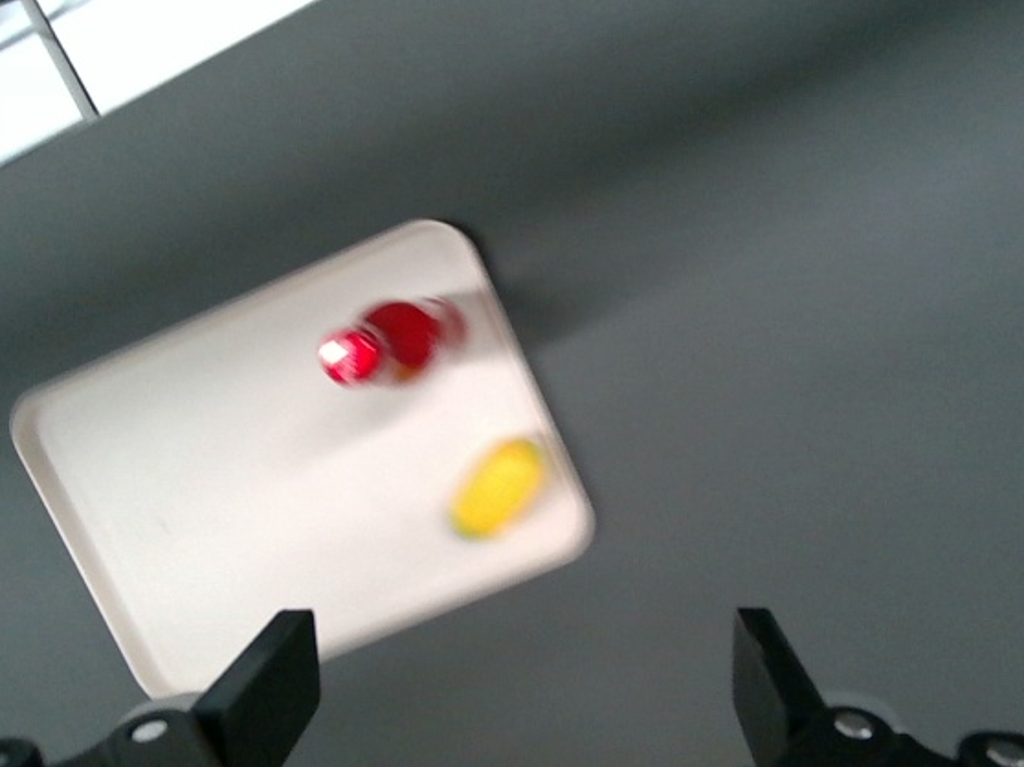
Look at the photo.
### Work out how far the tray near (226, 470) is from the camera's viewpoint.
52.2 centimetres

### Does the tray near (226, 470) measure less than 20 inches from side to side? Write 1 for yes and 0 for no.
1

